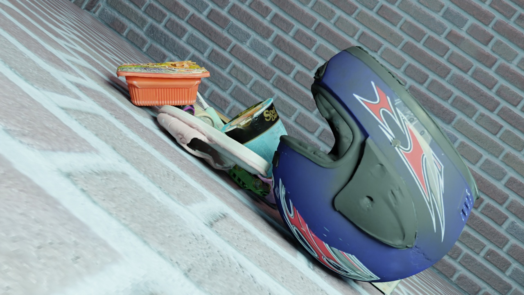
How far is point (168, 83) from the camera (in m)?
0.700
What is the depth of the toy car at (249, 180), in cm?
67.4
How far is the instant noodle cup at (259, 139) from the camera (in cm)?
69.3
